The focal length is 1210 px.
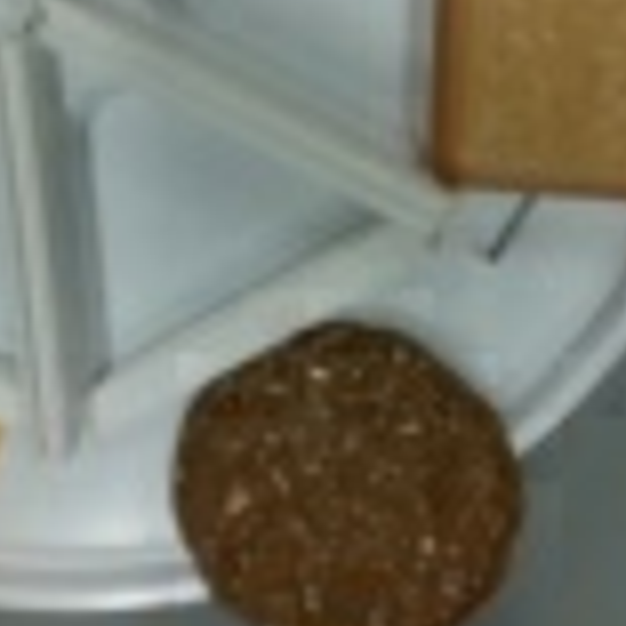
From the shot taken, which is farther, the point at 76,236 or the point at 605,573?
the point at 605,573

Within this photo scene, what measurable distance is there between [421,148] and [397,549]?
85 millimetres

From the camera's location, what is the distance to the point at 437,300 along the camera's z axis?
245 mm

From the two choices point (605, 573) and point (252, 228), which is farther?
point (605, 573)

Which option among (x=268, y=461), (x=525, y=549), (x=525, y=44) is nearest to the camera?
(x=525, y=44)

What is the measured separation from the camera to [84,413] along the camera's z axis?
24.8 cm

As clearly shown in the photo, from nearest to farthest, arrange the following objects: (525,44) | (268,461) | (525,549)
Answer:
(525,44) < (268,461) < (525,549)

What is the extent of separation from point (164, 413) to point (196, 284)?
32mm

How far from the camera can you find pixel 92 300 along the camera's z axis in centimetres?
24.6

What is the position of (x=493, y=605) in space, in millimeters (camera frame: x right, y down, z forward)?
(54, 87, 361)

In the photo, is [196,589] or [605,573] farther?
[605,573]

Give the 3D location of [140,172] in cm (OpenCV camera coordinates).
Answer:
(-3.3, -2.7, 23.6)

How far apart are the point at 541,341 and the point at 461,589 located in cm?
5.4

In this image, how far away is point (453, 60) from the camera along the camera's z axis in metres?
0.211

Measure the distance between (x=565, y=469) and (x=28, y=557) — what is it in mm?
153

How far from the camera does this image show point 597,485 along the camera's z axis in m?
0.346

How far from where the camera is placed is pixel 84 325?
24.5 centimetres

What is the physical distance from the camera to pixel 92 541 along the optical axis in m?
0.269

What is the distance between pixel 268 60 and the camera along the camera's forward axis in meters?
0.224

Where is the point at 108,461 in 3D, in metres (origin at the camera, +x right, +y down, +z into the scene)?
(-0.044, 0.032, 0.263)

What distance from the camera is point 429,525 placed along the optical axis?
0.821 feet

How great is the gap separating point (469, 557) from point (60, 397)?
0.289 feet

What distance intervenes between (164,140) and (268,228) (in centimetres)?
2.6
